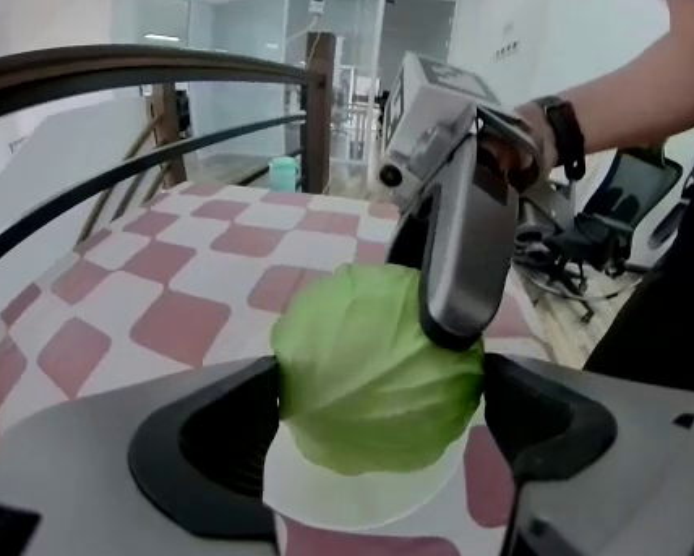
Give me the depth of the surface at column 368, row 72. (Unit: m) Roughly is fine. Digits only.
Answer:
2.7
Please tell me the depth of the surface at column 162, row 218 as seen from the camera. (Unit: m) Roughly is fine. Digits only.
Answer:
0.4
For this image, determine the depth of the surface at column 475, row 381. (Unit: m) Roughly is fine. Digits only.
Answer:
0.1
dist the surface at column 368, row 72 to the surface at column 475, row 381 (m)? Roughly is fine. Digits only.
Answer:
3.9
